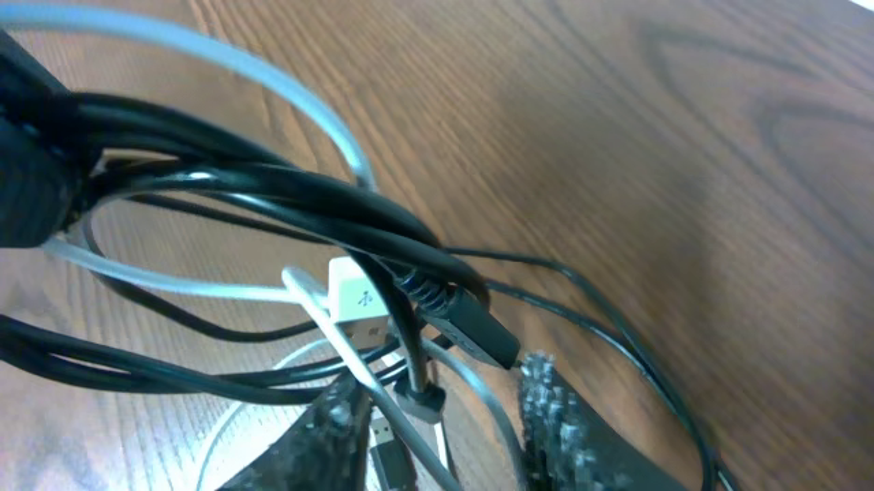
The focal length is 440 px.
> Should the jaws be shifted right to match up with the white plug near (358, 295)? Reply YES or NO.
NO
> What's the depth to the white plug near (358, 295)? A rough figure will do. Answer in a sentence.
Relative to the camera, the white plug near (358, 295) sits at a depth of 9 centimetres.
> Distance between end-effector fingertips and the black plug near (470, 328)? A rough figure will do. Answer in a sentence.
The Euclidean distance from the gripper fingertips to the black plug near (470, 328) is 2 centimetres.
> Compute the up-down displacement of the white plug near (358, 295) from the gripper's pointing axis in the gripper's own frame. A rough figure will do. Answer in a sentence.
The up/down offset of the white plug near (358, 295) from the tool axis, in the tool frame, is 2 centimetres up.
